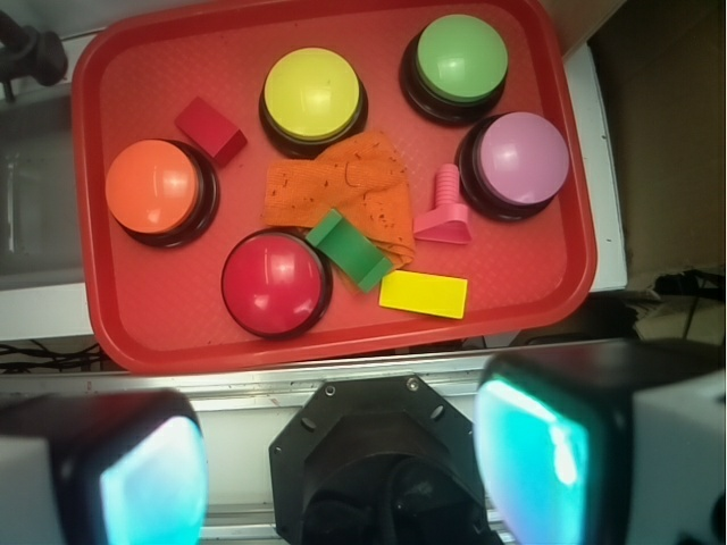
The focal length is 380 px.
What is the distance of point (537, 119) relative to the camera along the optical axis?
0.281 metres

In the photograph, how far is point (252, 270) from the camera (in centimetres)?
27.4

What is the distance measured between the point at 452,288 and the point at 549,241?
4.14 inches

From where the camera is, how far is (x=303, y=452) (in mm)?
267

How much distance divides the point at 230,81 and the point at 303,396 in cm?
26.9

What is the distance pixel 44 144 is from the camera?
1.024 feet

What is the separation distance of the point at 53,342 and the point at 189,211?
0.578 feet

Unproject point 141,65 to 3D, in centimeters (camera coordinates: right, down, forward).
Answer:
(-17.9, -18.6, 31.2)

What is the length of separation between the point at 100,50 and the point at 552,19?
399mm

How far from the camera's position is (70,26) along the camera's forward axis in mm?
306

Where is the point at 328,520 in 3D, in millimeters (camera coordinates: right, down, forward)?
(-9, 134, 201)

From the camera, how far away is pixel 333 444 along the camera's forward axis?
0.793 feet

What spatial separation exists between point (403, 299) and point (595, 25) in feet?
0.895

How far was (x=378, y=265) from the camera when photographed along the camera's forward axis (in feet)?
0.890

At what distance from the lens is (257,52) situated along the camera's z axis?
314 mm

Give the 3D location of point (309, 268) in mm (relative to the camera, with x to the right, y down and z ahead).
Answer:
(-26, -7, 276)

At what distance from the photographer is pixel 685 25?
25.0cm

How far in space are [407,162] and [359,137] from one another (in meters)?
0.048
